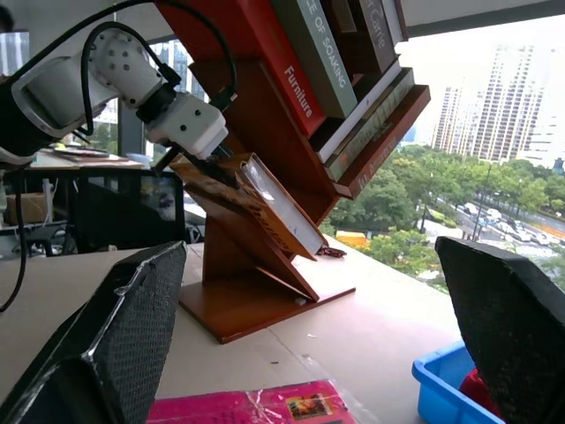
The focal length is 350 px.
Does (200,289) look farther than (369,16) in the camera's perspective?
Yes

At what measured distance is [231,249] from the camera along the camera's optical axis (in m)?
0.583

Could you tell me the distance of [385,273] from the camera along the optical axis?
2.223ft

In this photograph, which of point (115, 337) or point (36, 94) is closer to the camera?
point (115, 337)

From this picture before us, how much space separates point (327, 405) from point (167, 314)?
0.896ft

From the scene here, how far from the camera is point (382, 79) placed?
46.5cm

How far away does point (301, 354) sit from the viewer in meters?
0.416

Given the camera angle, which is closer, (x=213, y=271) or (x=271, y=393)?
(x=271, y=393)

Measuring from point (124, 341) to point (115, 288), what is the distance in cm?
1.0

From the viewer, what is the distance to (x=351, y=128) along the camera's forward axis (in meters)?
0.463

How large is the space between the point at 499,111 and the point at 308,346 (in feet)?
3.542

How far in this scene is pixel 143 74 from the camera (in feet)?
1.028

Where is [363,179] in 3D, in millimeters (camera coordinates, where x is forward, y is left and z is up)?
(469, -112, 43)

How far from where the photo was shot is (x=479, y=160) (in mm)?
1175

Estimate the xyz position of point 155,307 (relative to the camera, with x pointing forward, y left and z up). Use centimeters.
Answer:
(7.7, 2.8, -2.1)

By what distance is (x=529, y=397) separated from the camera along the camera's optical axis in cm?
6.4

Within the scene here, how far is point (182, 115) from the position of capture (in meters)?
0.308

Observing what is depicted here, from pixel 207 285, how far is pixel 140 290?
494 millimetres

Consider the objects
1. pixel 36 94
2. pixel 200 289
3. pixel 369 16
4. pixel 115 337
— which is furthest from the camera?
pixel 200 289

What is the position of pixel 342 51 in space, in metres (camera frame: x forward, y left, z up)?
(0.458, -0.082, 0.211)

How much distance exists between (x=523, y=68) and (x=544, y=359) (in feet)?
4.231

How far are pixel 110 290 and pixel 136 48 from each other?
306mm

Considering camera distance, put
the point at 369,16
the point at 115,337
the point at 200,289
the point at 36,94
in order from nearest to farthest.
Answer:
1. the point at 115,337
2. the point at 36,94
3. the point at 369,16
4. the point at 200,289
